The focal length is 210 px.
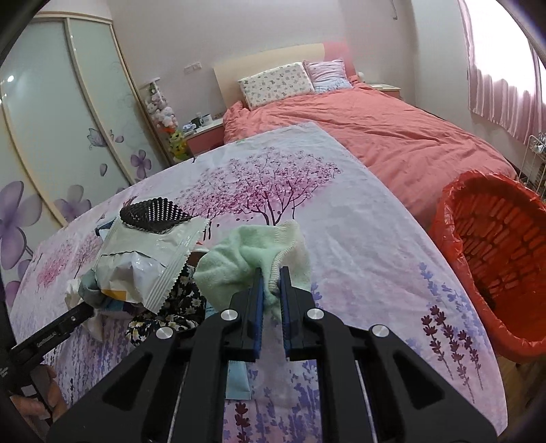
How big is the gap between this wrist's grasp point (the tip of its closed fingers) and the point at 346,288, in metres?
0.06

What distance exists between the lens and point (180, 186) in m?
0.34

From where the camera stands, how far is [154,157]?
191.3cm

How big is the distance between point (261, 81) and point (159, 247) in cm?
203.5

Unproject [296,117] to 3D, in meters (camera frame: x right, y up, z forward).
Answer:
(0.162, 0.725, 1.320)

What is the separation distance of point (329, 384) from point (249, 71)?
7.480 feet

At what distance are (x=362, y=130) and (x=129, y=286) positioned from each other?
112.4 cm

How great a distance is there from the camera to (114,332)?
0.15 m

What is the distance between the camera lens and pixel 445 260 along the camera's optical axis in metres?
0.13

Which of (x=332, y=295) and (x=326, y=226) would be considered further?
(x=326, y=226)

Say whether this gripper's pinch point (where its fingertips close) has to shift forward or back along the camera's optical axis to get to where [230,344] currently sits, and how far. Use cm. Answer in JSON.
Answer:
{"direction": "back", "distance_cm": 6.5}

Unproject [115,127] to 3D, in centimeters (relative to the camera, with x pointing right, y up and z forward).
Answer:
(-132.4, 79.1, 126.5)

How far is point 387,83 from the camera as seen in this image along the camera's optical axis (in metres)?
1.98

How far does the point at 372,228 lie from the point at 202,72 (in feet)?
7.58

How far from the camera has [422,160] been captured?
2.066 ft

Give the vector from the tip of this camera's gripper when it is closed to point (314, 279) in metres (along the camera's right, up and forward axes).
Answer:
(0.031, -0.009, 0.030)

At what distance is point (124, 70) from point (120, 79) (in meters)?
0.19

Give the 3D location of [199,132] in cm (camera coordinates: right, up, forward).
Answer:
(-69.0, 84.4, 177.0)

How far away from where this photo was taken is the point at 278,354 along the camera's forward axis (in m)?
0.12

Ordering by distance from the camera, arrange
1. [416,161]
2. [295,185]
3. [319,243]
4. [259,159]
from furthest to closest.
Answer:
1. [416,161]
2. [259,159]
3. [295,185]
4. [319,243]

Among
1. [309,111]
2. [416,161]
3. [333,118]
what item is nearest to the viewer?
[416,161]

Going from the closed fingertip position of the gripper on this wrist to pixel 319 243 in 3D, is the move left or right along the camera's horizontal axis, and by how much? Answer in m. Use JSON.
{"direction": "right", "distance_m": 0.040}

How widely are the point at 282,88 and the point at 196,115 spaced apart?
964 millimetres

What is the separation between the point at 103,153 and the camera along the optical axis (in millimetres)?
1132

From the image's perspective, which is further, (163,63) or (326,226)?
(163,63)

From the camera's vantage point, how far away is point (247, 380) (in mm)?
111

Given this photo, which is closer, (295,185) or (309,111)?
(295,185)
